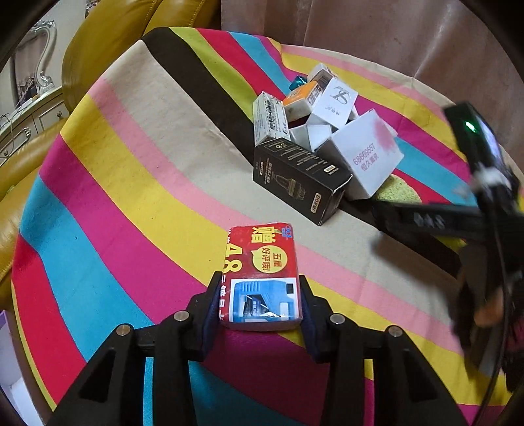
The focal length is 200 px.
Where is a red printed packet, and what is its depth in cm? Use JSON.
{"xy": [261, 289], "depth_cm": 9.7}
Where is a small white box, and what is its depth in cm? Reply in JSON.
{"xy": [364, 147], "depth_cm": 16.7}
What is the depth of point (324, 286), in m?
0.13
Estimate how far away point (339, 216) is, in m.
0.18
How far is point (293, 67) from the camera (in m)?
0.31
